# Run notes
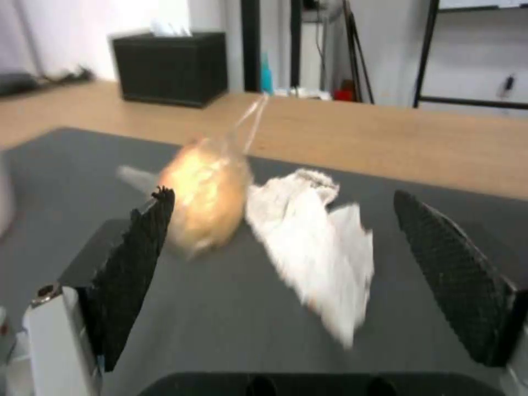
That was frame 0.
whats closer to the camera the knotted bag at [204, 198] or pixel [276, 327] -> Pixel [276, 327]
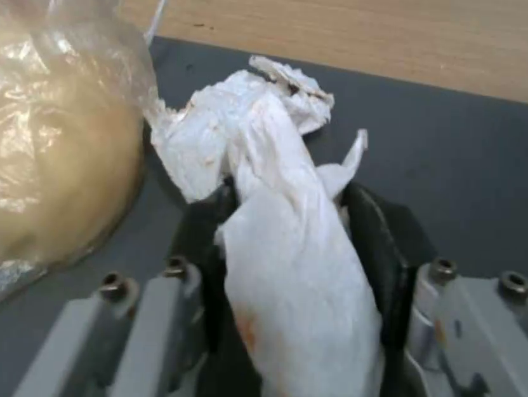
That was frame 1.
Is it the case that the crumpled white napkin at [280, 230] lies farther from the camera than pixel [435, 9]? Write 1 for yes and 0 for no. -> 0
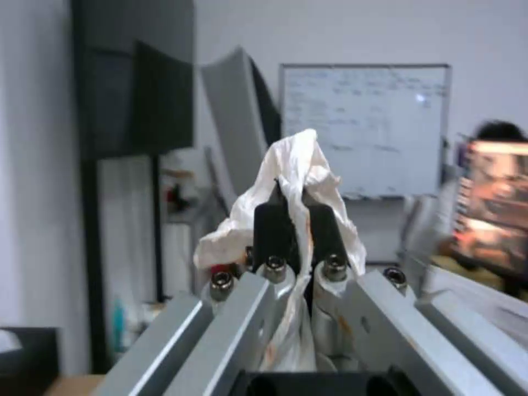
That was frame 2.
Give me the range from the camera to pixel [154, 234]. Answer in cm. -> 133.6 centimeters
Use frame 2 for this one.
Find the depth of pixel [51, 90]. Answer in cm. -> 70.0 centimeters
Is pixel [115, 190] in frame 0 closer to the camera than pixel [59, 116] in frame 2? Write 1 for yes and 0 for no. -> 1
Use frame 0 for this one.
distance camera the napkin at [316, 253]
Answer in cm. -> 21.5 centimeters
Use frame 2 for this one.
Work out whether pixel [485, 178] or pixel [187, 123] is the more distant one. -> Pixel [187, 123]
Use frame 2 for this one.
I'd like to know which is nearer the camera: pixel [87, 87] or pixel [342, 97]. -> Pixel [87, 87]
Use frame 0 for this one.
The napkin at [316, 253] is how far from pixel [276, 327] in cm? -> 5.6 centimeters
